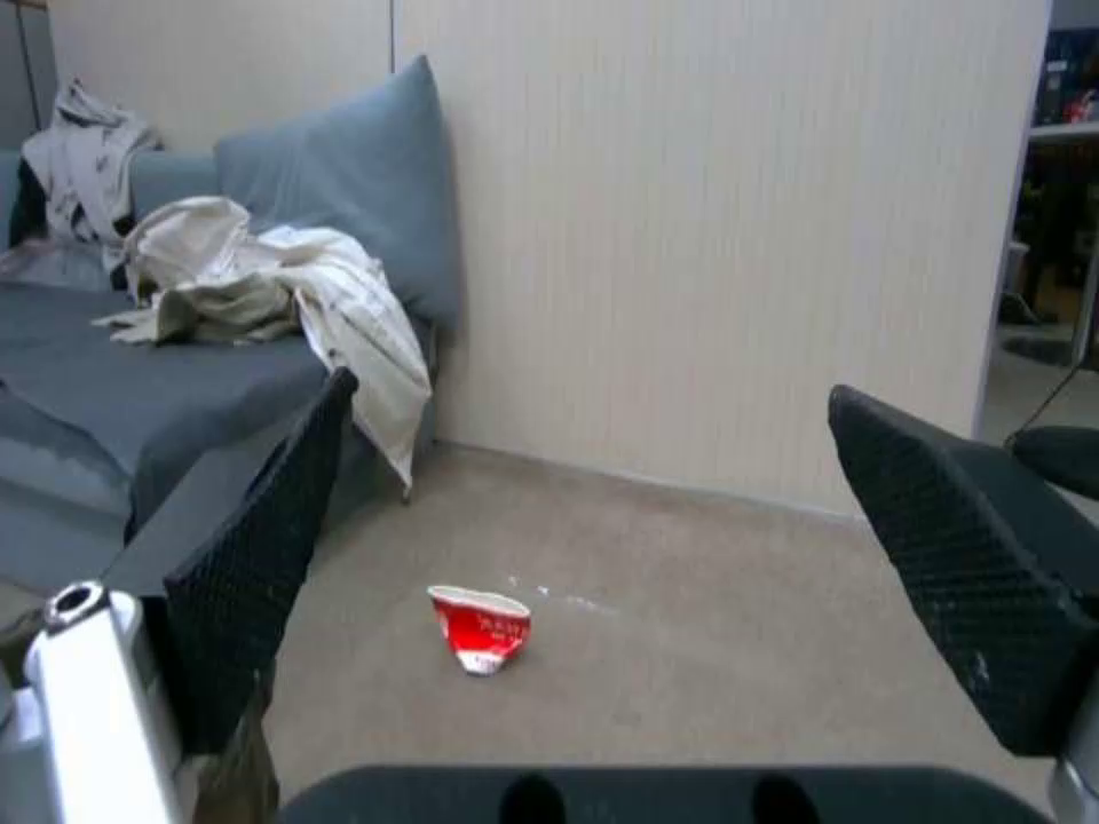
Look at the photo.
**Question:** How long is the crushed red-and-white cup in reality? Roughly is fine.
**Answer:** 131 millimetres.

